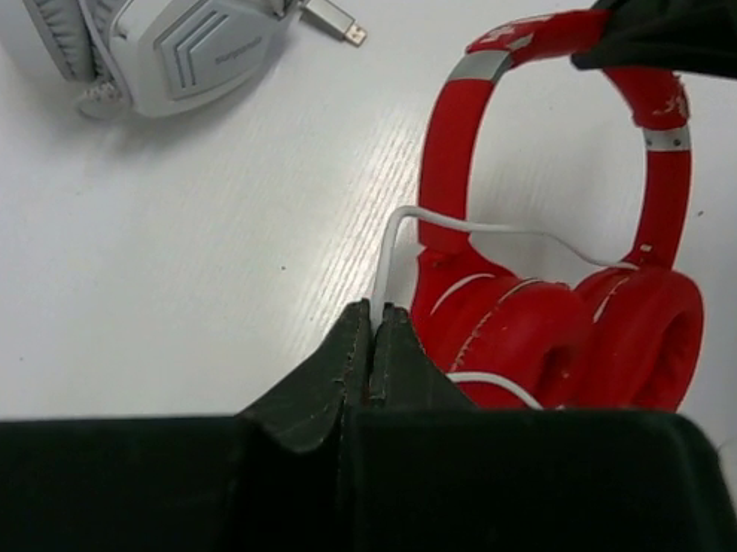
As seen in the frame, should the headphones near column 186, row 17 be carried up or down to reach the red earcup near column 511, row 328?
down

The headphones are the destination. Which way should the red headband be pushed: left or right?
left

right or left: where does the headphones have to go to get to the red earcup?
right

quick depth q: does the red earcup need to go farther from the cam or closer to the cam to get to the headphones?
farther

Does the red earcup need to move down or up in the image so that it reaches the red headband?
up

